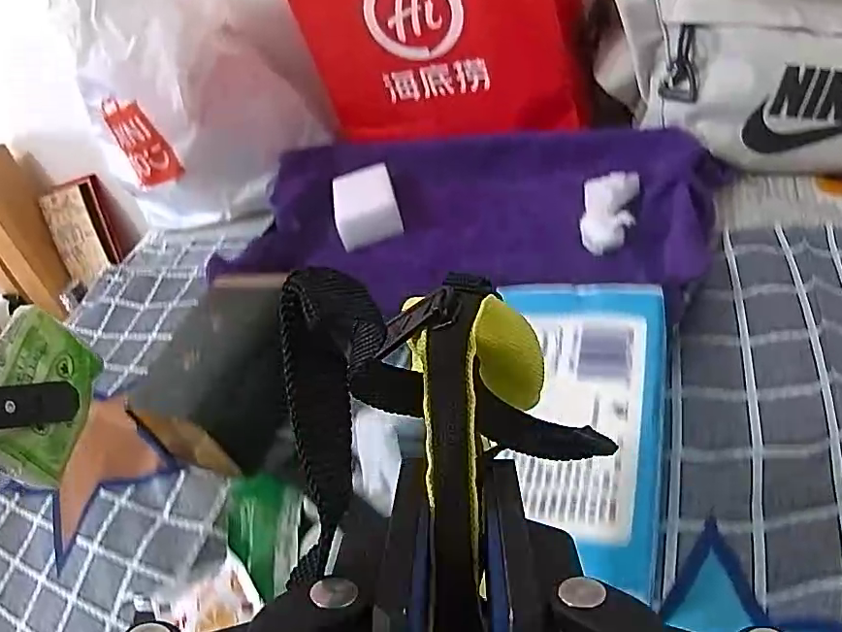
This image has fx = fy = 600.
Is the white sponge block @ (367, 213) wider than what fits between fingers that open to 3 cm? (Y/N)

Y.

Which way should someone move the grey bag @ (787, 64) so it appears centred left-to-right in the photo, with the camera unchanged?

left

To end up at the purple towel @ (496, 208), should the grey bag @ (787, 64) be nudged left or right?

left

